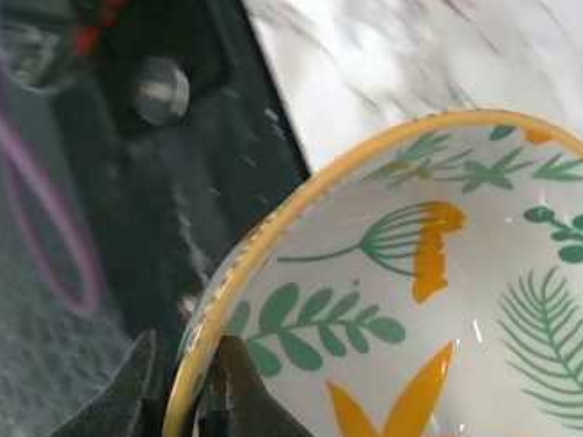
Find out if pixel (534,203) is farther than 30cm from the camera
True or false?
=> false
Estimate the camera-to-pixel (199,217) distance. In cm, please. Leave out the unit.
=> 31.7
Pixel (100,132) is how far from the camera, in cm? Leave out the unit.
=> 34.7
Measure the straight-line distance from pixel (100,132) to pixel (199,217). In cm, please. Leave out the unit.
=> 7.6
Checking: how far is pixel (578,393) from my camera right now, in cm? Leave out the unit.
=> 18.1
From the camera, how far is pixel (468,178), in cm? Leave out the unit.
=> 15.5
